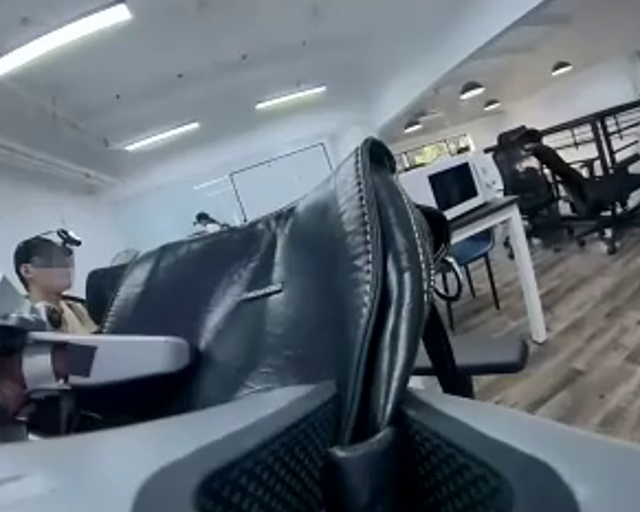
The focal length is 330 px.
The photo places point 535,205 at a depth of 2.53 m.
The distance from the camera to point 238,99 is 5.14 m.
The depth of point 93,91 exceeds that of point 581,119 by 1.92 m.
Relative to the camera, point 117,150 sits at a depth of 5.21 m.
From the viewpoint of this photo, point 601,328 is 1.22 m away.
